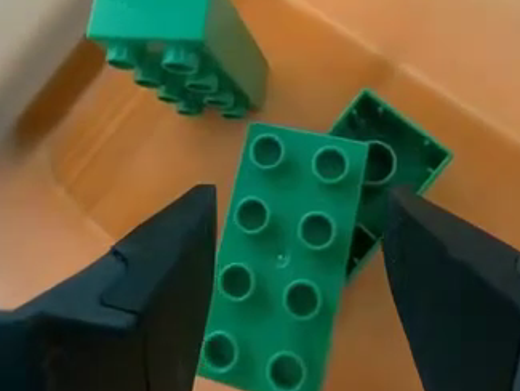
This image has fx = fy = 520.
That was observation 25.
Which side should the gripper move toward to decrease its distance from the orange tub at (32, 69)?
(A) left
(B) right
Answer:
(A) left
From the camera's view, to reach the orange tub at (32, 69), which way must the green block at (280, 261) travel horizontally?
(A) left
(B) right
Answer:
(A) left
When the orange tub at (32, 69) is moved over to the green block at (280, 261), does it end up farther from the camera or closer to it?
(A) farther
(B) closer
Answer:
(B) closer
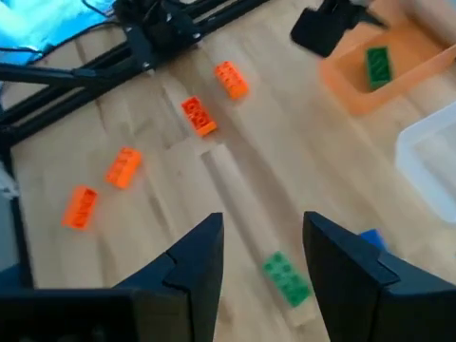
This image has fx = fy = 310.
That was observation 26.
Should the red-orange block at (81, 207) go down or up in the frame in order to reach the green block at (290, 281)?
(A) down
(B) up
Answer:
(A) down
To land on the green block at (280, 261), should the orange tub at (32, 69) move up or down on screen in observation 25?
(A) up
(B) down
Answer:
(B) down
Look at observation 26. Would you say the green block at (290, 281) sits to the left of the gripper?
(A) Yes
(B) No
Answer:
(B) No
